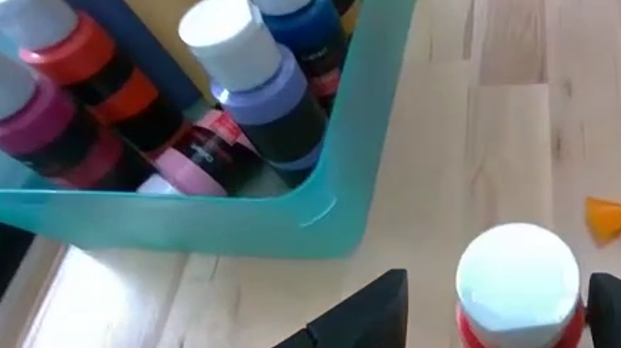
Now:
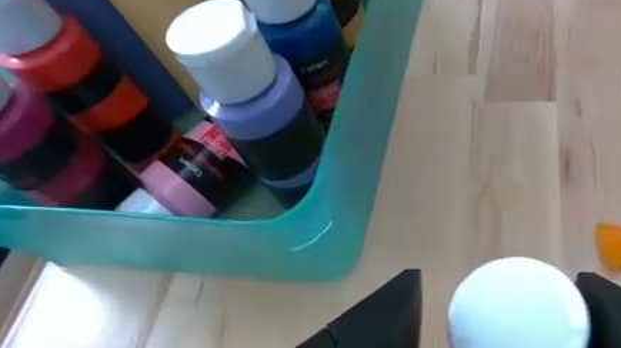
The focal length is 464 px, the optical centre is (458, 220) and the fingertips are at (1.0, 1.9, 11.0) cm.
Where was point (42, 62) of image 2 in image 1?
[61, 56]
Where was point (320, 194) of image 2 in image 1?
[324, 174]
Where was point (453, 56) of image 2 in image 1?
[448, 41]
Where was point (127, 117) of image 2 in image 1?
[140, 108]
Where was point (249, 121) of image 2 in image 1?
[257, 107]
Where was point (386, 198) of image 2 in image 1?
[386, 179]
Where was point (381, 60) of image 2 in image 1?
[379, 46]
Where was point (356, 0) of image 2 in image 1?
out of view
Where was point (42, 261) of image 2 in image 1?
[65, 245]
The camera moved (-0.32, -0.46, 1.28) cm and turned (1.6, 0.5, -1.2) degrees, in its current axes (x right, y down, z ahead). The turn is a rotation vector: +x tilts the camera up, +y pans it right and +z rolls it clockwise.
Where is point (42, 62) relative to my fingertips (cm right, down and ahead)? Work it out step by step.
Same point in image 1: (61, 56)
Lens distortion: small
Without the rotation = (61, 56) rotated by (-1.6, -0.5, 1.2) degrees = (61, 61)
Disparity in x = 61 - 42 = 19 px
Pixels from centre = 61 - 458 = -397 px
Depth = (focal length * move right - pixels from centre * move ahead) / disparity = (464 * (-0.32) - (-397) * 1.28) / 19 = (-148.48 - (-508.16)) / 19 = 359.68 / 19 = 18.9 cm
Right of the camera ~ -17.2 cm
Down from the camera ~ -6.6 cm
Offset = (right, down, depth) - fingertips = (-17.2, -6.6, 18.9) - (1.0, 1.9, 11.0) = (-18.2, -8.5, 7.9) cm
Would the fingertips close on that exact spot? no
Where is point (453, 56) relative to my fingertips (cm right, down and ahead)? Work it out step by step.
Same point in image 1: (448, 41)
Lens distortion: small
Without the rotation = (448, 41) rotated by (-1.6, -0.5, 1.2) degrees = (448, 55)
Disparity in x = 448 - 453 = -5 px, too small to triangulate
Depth ~ 26.8 cm
Right of the camera = (x - centre x) * depth / focal length = (453 - 458) * 26.8 / 464 = -0.3 cm
Down from the camera = (y - centre y) * depth / focal length = (56 - 220) * 26.8 / 464 = -9.5 cm
Offset = (right, down, depth) - fingertips = (-0.3, -9.5, 26.8) - (1.0, 1.9, 11.0) = (-1.3, -11.4, 15.8) cm
Would the fingertips close on that exact spot? no
